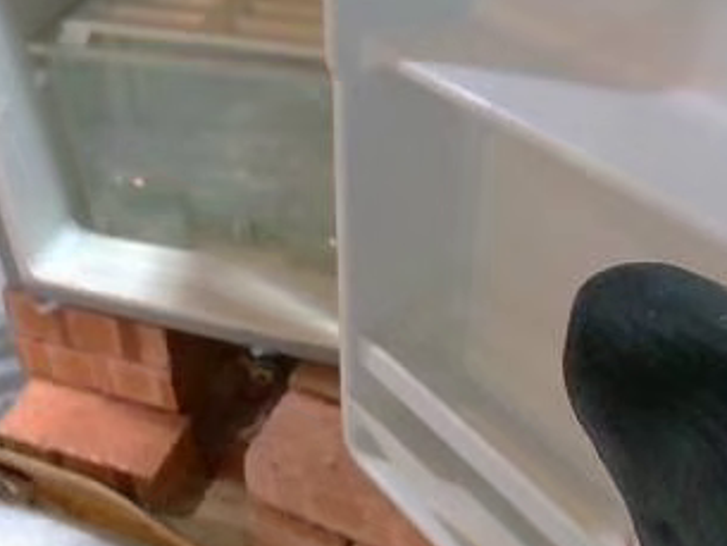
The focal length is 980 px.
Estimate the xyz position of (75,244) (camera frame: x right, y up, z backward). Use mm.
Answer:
(-302, 30, -989)

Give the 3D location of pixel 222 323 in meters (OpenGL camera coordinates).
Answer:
(-0.134, -0.047, -0.914)

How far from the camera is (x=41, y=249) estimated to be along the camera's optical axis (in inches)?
37.93

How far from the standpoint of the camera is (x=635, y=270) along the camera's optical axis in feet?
0.323

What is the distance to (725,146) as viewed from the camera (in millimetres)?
432

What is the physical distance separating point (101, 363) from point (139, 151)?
9.81 inches

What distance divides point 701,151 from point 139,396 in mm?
745

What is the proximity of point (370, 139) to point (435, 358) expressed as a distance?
0.541 feet

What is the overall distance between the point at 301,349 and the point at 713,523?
825mm

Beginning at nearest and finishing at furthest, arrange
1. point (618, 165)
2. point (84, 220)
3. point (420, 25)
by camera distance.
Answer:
point (618, 165)
point (420, 25)
point (84, 220)

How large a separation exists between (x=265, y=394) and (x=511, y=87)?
70.7 centimetres

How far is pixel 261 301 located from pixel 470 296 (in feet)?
1.190

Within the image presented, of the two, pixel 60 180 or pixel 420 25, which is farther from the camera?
pixel 60 180

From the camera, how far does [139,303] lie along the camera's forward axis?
0.938m

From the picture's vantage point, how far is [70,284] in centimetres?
95.6

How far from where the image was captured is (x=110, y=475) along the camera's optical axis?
99.7cm

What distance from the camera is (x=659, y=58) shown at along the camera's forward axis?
456mm

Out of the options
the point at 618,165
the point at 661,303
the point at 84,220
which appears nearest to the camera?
the point at 661,303

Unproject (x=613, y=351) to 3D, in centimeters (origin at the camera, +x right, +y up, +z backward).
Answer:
(2.3, -0.7, -9.8)

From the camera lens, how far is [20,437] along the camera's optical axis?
1.018m

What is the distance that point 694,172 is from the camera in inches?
16.68

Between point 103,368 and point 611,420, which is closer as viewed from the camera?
point 611,420

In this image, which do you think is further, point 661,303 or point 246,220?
point 246,220
